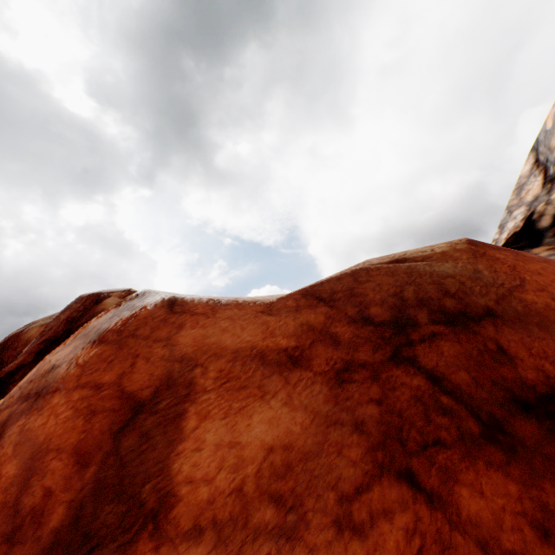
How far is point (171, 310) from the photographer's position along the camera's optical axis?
3.69 m

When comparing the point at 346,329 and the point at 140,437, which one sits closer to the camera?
the point at 140,437

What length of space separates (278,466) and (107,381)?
71.1 inches

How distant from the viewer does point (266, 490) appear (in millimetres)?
2082

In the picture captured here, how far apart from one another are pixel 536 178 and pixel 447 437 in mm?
16265

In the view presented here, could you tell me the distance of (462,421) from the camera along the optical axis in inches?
88.4

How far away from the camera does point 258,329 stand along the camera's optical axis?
350 centimetres

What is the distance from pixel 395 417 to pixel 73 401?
2933 mm

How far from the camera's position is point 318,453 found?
242 cm

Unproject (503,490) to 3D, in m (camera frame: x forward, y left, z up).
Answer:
(1.85, -1.51, -1.42)

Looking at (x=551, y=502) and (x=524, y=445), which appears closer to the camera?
(x=551, y=502)

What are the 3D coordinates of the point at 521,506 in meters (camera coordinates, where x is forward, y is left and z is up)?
(1.76, -1.55, -1.45)

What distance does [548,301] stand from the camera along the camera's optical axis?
2.93 m

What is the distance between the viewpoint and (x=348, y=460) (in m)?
2.28

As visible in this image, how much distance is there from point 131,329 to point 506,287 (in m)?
4.39

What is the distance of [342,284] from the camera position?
391 centimetres

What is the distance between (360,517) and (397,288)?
98.2 inches

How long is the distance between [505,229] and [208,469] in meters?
17.2

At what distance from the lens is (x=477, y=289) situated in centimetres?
321

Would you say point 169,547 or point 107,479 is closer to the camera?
point 169,547

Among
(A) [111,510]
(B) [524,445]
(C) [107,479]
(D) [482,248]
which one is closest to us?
(A) [111,510]

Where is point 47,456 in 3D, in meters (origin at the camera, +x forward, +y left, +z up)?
(2.17, 1.80, -1.40)

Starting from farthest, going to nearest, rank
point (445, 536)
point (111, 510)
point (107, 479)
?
point (107, 479) → point (111, 510) → point (445, 536)
